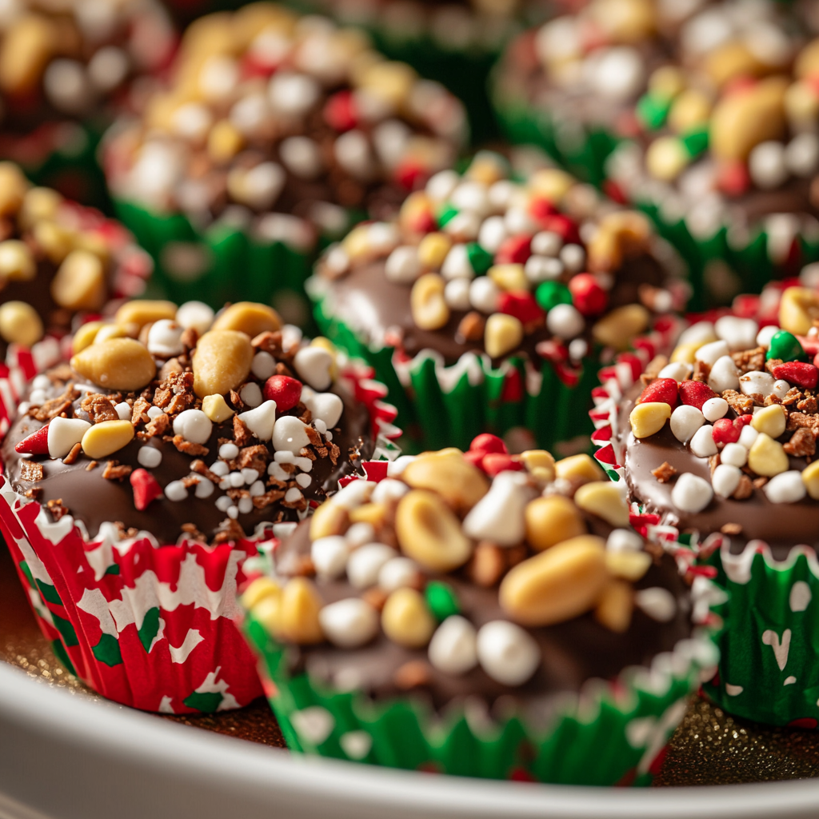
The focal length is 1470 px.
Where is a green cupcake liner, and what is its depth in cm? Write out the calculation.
Position in the image: (509, 745)
Opposite edges: (276, 716), (676, 725)
Size in pixels = √((676 - 276)² + (725 - 716)²) = 400 px
Actual size ≈ 4.3 cm
Distance = focal length · actual size / size in pixels = 1470 · 4.3 / 400 = 15.8 cm
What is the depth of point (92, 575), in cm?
18.3
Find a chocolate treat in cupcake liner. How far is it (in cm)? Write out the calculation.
Position in the image: (481, 625)
Opposite edges: (241, 602), (713, 648)
Size in pixels = √((713 - 241)² + (648 - 602)²) = 474 px
Actual size ≈ 5.1 cm
Distance = focal length · actual size / size in pixels = 1470 · 5.1 / 474 = 15.8 cm
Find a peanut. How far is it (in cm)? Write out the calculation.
Position in the image: (556, 582)
Opposite edges: (505, 611), (605, 554)
Size in pixels = √((605 - 505)² + (611 - 554)²) = 115 px
Actual size ≈ 1.2 cm
Distance = focal length · actual size / size in pixels = 1470 · 1.2 / 115 = 15.3 cm
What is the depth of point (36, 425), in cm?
19.3
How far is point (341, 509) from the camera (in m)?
0.168
